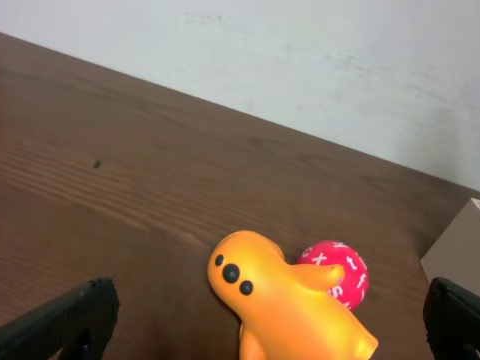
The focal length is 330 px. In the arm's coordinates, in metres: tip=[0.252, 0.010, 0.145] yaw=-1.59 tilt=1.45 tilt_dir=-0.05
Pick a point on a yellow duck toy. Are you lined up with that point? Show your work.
Yellow duck toy: at (299, 325)
Where the gripper would land, going straight down: below the image
Gap right in the image ≈ 0.059 m
Gap up in the image ≈ 0.067 m
Image right, in the arm's axes = (cos(yaw), sin(yaw)) = (cos(-1.59), sin(-1.59)) = (-0.019, -1.000)
Image up, in the arm's axes = (-sin(yaw), cos(yaw)) = (1.000, -0.019)
Move = gap right · image right + gap up · image up = 0.059 · (-0.019, -1.000) + 0.067 · (1.000, -0.019) = (0.066, -0.060) m
Target = tip + move = (0.252, 0.010) + (0.066, -0.060) = (0.318, -0.050) m
Length of the move = √(0.066² + (-0.060)²) = 0.089 m
Lined up (within 0.02 m)? 0.089 ≥ 0.02, so no
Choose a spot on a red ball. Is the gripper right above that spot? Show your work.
Red ball: at (328, 253)
Where the gripper would land, going straight down: below the image
Gap right in the image ≈ 0.088 m
Gap up in the image ≈ 0.137 m
Image right, in the arm's axes = (cos(yaw), sin(yaw)) = (cos(-1.59), sin(-1.59)) = (-0.019, -1.000)
Image up, in the arm's axes = (-sin(yaw), cos(yaw)) = (1.000, -0.019)
Move = gap right · image right + gap up · image up = 0.088 · (-0.019, -1.000) + 0.137 · (1.000, -0.019) = (0.135, -0.091) m
Target = tip + move = (0.252, 0.010) + (0.135, -0.091) = (0.387, -0.081) m
Length of the move = √(0.135² + (-0.091)²) = 0.163 m
Lined up (within 0.02 m)? 0.163 ≥ 0.02, so no
